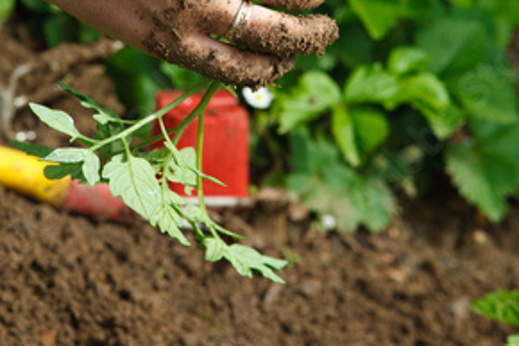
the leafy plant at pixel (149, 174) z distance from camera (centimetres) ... 51.9
